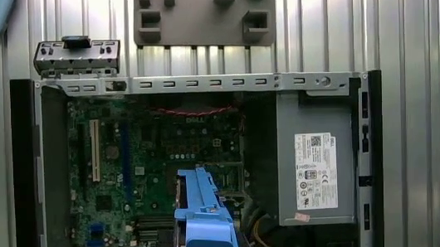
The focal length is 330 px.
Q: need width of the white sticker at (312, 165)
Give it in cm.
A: Probably around 4.2 cm.
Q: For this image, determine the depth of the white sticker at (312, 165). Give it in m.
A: I'd say 0.332 m.
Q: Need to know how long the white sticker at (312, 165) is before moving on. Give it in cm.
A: around 7.8 cm
